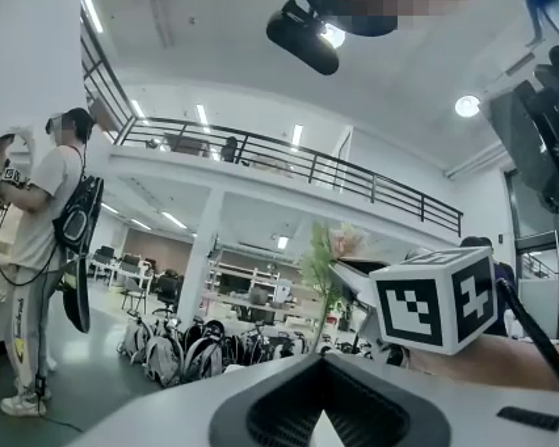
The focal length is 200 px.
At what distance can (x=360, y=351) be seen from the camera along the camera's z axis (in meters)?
2.104

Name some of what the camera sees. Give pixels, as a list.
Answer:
- person [43, 266]
- flowers [327, 252]

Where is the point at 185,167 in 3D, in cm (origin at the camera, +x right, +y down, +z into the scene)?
(-153.5, -93.9, 322.2)

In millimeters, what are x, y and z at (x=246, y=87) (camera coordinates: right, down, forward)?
(-781, -2874, 3953)

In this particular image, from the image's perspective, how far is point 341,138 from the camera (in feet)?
16.331

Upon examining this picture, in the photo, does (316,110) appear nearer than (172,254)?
Yes

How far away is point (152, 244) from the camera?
6819 millimetres

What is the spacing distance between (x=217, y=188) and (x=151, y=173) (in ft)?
3.948

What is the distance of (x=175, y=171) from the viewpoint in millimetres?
3203

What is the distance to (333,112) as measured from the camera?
3.938m

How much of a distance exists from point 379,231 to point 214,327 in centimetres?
296.2

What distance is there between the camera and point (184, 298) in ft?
8.455

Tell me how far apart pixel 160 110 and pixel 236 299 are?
638.1 centimetres

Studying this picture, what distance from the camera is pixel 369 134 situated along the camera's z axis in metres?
4.145

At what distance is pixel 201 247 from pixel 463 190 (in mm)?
5806

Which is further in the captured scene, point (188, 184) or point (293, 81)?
point (293, 81)

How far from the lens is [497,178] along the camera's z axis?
2.738 metres

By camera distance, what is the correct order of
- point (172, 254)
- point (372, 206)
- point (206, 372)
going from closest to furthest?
point (206, 372)
point (372, 206)
point (172, 254)
